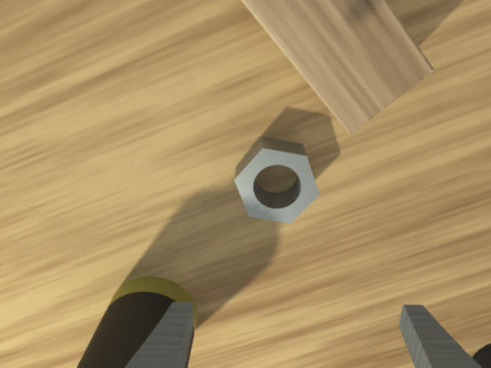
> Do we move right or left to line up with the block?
right
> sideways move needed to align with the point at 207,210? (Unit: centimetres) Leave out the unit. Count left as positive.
+4.1
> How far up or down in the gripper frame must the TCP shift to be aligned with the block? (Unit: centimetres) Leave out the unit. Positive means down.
-6.4
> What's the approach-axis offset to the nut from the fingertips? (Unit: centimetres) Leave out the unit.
10.9
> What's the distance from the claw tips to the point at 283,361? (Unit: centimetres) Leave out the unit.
18.8
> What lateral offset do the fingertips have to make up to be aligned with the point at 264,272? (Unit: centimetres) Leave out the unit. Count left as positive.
+0.8
